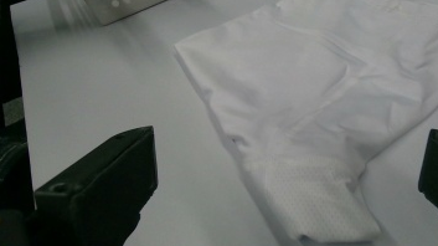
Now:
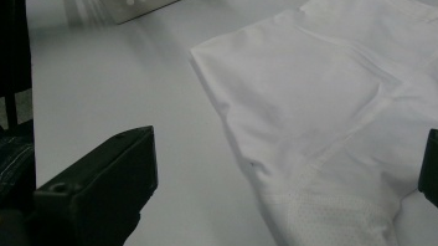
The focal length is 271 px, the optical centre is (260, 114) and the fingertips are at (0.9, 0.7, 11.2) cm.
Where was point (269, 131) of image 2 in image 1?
[248, 111]
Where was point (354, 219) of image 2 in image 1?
[322, 174]
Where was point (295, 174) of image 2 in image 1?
[272, 143]
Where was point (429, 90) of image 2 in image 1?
[391, 69]
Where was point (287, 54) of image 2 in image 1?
[264, 44]
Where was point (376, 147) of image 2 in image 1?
[343, 117]
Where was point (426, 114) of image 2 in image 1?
[388, 90]
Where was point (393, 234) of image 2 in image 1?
[359, 189]
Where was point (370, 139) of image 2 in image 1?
[338, 112]
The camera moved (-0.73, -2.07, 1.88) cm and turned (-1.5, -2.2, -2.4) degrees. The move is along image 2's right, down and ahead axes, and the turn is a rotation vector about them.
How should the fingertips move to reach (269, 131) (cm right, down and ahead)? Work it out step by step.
Same point in image 1: (248, 111)
Lens distortion: small
Corrected for the turn = (248, 111) rotated by (1.5, 2.2, 2.4) degrees = (259, 104)
Parallax in y = 104 - 131 = -27 px
Pixels from centre = 104 - 114 = -10 px
Depth = (focal length * move down - pixels from centre * move ahead) / parallax = (271 * (-2.07) - (-10) * 1.88) / (-27) = (-560.97 - (-18.8)) / (-27) = -542.17 / (-27) = 20.1 cm
Right of the camera = (x - centre x) * depth / focal length = (269 - 260) * 20.1 / 271 = 0.7 cm
Down from the camera = (y - centre y) * depth / focal length = (131 - 114) * 20.1 / 271 = 1.3 cm
From the fingertips = (right, down, depth) - fingertips = (0.7, 1.3, 20.1) - (0.9, 0.7, 11.2) = (-0.2, 0.6, 8.9) cm
Between the fingers? no
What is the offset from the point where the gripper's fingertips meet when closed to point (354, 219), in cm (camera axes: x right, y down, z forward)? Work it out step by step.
Same point in image 1: (322, 174)
Lens distortion: small
Corrected for the turn = (322, 174) rotated by (1.5, 2.2, 2.4) degrees = (330, 170)
Parallax in y = 170 - 219 = -49 px
Pixels from centre = 170 - 114 = 56 px
Depth = (focal length * move down - pixels from centre * move ahead) / parallax = (271 * (-2.07) - 56 * 1.88) / (-49) = (-560.97 - 105.28) / (-49) = -666.25 / (-49) = 13.6 cm
Right of the camera = (x - centre x) * depth / focal length = (354 - 260) * 13.6 / 271 = 4.7 cm
Down from the camera = (y - centre y) * depth / focal length = (219 - 114) * 13.6 / 271 = 5.3 cm
From the fingertips = (right, down, depth) - fingertips = (4.7, 5.3, 13.6) - (0.9, 0.7, 11.2) = (3.8, 4.6, 2.4) cm
Between the fingers? no
